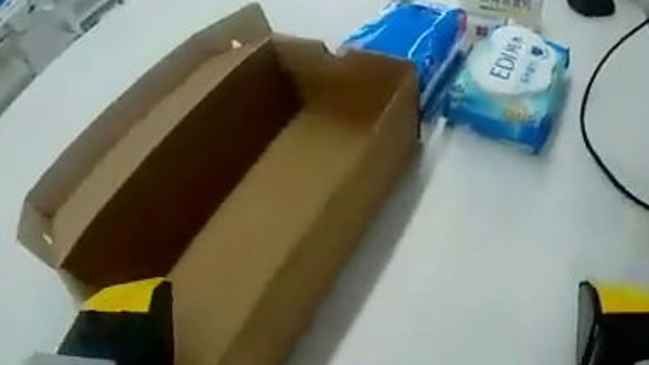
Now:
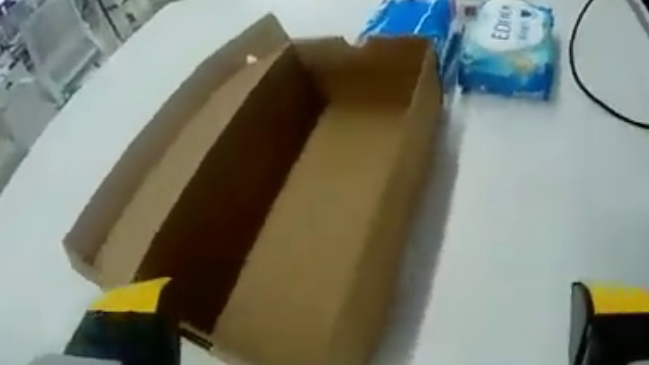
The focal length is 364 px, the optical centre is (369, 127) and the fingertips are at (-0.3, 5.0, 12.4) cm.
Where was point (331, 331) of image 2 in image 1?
[228, 345]
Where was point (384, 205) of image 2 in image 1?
[316, 228]
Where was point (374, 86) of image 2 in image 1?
[347, 101]
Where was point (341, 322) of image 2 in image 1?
[238, 341]
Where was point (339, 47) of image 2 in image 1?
[319, 53]
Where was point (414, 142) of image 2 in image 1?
[369, 170]
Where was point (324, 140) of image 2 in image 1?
[286, 145]
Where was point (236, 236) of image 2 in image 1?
[187, 222]
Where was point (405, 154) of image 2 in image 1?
[354, 182]
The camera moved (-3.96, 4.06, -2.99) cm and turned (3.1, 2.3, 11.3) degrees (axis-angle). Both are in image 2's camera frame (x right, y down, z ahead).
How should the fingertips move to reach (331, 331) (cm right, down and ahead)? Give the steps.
Match in image 1: (228, 345)
Lens distortion: too large to triangulate
Estimated depth ≈ 16.3 cm
Right of the camera ≈ -1.9 cm
Down from the camera ≈ 10.4 cm
From the fingertips = (right, down, depth) - fingertips = (-1.9, 10.4, 16.3) - (-0.3, 5.0, 12.4) = (-1.6, 5.4, 3.9) cm
Between the fingers? no
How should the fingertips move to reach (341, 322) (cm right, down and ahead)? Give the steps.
Match in image 1: (238, 341)
Lens distortion: too large to triangulate
Estimated depth ≈ 17.2 cm
Right of the camera ≈ -1.5 cm
Down from the camera ≈ 10.3 cm
From the fingertips = (right, down, depth) - fingertips = (-1.5, 10.3, 17.2) - (-0.3, 5.0, 12.4) = (-1.2, 5.3, 4.8) cm
Between the fingers? no
